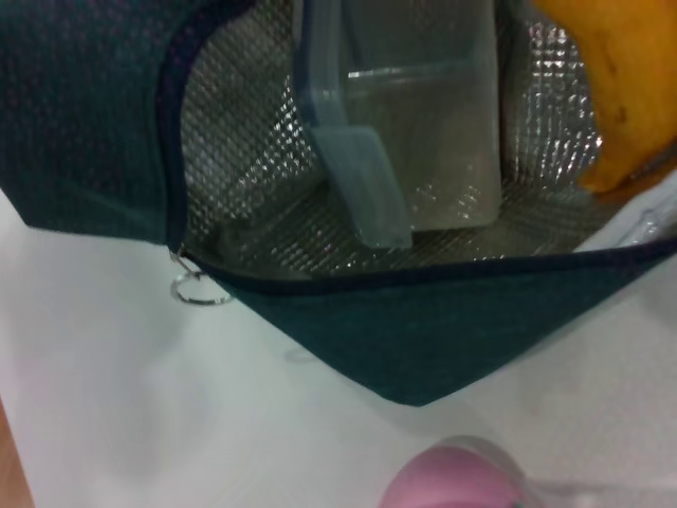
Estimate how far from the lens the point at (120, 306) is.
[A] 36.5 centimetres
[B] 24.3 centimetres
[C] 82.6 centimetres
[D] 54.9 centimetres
A

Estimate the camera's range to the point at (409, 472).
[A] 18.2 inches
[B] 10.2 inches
B

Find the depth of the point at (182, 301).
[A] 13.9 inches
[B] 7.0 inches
A

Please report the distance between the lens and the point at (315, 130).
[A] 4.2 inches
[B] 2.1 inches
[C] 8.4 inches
C

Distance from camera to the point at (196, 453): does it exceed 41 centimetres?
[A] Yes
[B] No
B

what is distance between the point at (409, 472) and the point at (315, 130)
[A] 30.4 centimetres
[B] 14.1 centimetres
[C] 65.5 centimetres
B

